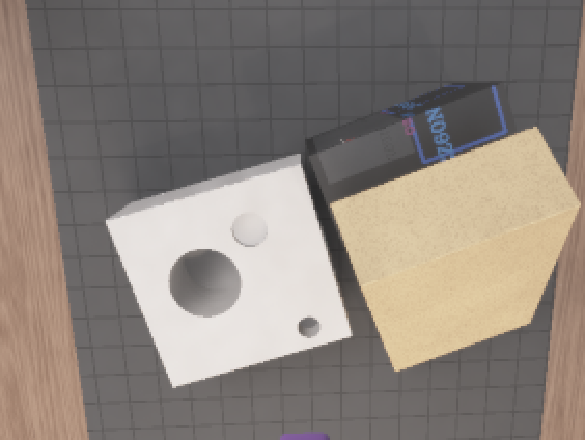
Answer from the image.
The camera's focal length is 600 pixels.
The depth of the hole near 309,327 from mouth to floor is 0.6 inches.
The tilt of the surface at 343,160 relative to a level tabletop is 0 deg.
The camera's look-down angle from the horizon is 78 deg.
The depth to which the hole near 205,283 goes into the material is 1.8 inches.
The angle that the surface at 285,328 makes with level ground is 0 deg.
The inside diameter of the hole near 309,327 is 0.5 inches.
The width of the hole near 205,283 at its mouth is 1.5 inches.
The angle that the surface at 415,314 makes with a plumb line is 41 deg.
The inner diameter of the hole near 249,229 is 0.7 inches.
